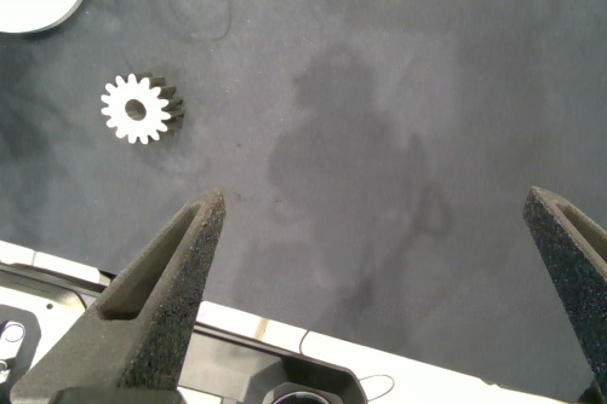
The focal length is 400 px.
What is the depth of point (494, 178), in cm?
33.4
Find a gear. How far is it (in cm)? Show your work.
Position in the image: (143, 110)
Opposite edges: (142, 74), (142, 142)
Apparent size = 142 - 74 = 68 px
True size ≈ 4.8 cm
Distance from the camera = focal length · true size / apparent size = 400 · 4.8 / 68 = 28.2 cm
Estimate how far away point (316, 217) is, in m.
0.348
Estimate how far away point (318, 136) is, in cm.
32.2
